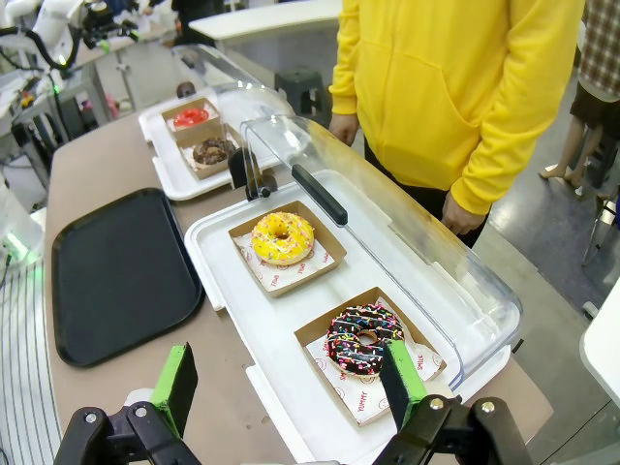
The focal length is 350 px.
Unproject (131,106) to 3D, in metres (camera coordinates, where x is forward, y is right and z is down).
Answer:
(2.498, -1.482, -1.102)

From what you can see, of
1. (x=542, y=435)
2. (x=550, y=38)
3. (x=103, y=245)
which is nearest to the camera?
(x=550, y=38)

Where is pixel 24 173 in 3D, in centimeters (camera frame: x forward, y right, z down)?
(170.3, -184.9, -42.4)

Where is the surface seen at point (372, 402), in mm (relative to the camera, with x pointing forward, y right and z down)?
(376, 72, 190)

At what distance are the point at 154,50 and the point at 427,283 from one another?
10.034 ft

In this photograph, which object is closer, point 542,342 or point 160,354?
point 160,354

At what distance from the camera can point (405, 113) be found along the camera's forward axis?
0.546 metres

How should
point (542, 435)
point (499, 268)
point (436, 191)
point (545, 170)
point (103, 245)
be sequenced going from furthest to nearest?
point (545, 170), point (499, 268), point (542, 435), point (436, 191), point (103, 245)

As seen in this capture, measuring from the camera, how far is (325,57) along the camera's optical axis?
91.82 inches

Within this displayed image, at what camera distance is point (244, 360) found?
428 mm

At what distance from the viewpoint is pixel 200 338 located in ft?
1.478

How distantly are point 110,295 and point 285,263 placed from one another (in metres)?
0.294

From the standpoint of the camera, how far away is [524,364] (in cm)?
119.7

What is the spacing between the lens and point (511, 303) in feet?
0.953

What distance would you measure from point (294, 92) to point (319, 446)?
234.1 cm

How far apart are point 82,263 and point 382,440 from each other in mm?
568

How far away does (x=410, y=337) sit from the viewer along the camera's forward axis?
1.347 feet

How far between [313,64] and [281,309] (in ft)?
7.678

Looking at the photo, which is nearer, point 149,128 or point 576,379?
point 149,128

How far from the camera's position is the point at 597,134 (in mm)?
1651

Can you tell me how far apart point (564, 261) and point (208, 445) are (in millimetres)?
1899

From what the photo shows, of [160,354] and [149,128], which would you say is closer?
[160,354]

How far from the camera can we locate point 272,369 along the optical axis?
41.4 centimetres
